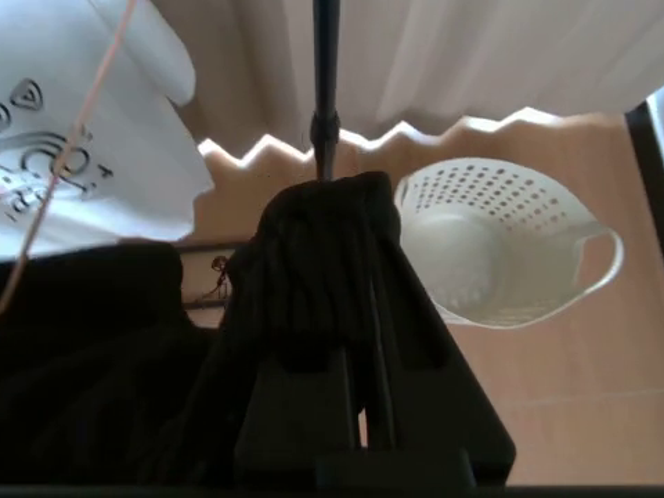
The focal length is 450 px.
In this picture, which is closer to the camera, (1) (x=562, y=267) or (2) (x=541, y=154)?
(1) (x=562, y=267)

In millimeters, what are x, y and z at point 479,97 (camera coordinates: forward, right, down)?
(1217, 392, -404)

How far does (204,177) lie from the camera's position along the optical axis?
0.93 meters

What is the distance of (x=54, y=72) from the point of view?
0.46m

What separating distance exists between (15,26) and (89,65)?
0.09 m

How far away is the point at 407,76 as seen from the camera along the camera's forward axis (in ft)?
3.60

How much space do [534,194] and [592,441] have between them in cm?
68.9

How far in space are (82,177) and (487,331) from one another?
1080 mm

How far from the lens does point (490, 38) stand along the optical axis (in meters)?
0.98

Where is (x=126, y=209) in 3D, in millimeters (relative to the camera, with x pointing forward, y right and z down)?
(732, -341, -65)

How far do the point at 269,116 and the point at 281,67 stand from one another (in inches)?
8.93

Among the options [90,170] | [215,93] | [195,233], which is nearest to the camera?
[90,170]

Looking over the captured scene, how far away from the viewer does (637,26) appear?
98.5 centimetres

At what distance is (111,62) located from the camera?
51.9 centimetres

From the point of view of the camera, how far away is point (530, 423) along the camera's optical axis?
1223 mm

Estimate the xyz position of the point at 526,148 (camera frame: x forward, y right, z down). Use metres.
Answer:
(1.425, 0.603, -0.311)

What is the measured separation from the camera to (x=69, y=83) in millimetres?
487

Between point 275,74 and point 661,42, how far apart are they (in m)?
0.88

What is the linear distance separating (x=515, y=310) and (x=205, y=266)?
81.9 cm

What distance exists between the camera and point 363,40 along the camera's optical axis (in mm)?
956

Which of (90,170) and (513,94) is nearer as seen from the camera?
(90,170)

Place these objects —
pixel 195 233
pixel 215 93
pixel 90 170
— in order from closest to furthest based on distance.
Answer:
pixel 90 170 < pixel 215 93 < pixel 195 233

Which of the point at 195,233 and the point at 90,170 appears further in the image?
the point at 195,233
